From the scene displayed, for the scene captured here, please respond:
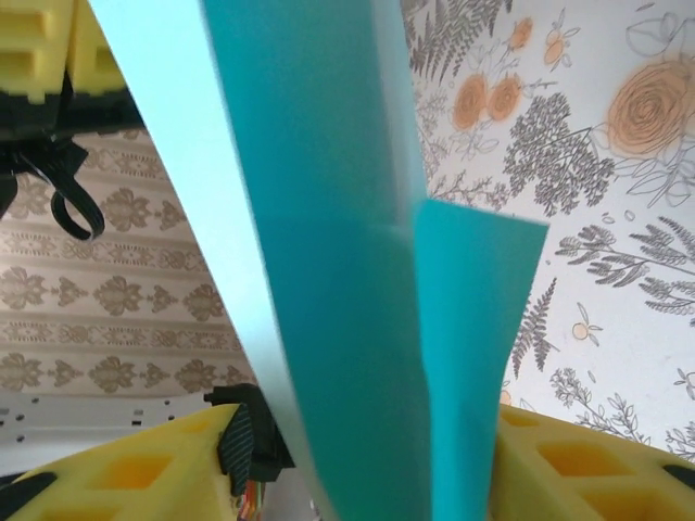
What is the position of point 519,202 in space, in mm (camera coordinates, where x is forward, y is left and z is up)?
(253, -101, 35)

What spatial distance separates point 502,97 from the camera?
278 millimetres

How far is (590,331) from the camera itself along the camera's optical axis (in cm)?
19.8

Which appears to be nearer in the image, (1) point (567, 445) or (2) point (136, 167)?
(1) point (567, 445)

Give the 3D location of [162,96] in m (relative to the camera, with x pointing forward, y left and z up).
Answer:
(0.054, 0.024, 0.021)

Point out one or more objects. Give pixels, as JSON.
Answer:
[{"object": "paper", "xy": [348, 271]}]

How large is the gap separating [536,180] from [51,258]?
67.4 centimetres

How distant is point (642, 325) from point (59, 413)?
448 mm

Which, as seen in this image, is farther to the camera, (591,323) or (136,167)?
(136,167)

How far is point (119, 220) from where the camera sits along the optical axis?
0.644m

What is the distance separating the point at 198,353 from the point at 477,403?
74.5cm

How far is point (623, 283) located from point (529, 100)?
12.7 centimetres

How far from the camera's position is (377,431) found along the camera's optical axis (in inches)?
2.65

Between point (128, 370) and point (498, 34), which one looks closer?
point (498, 34)

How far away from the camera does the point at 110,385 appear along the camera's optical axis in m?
0.701

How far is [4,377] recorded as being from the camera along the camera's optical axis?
64.9cm

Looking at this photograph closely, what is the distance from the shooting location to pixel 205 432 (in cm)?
7.5

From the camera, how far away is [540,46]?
249 mm
